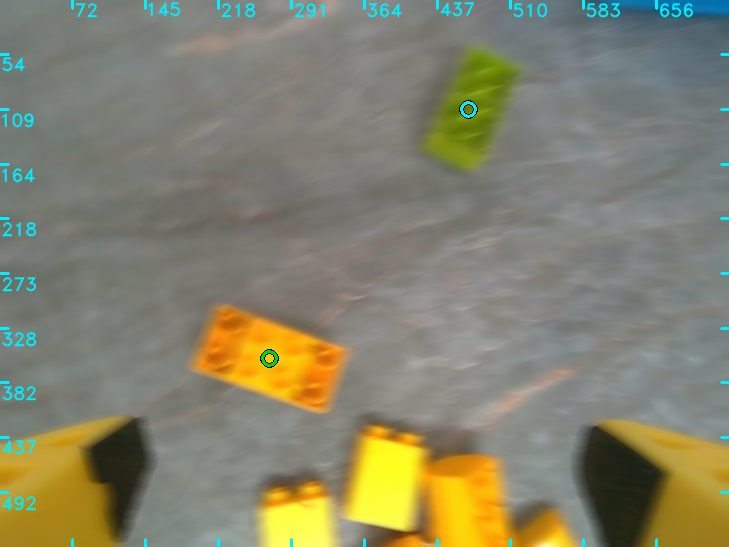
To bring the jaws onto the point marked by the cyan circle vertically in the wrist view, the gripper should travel 4.6 cm up.
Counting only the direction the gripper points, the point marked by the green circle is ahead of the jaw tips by 10.1 cm.
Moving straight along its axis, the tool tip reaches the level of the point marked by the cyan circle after 19.4 cm.
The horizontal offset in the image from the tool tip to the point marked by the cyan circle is 5.7 cm to the right.
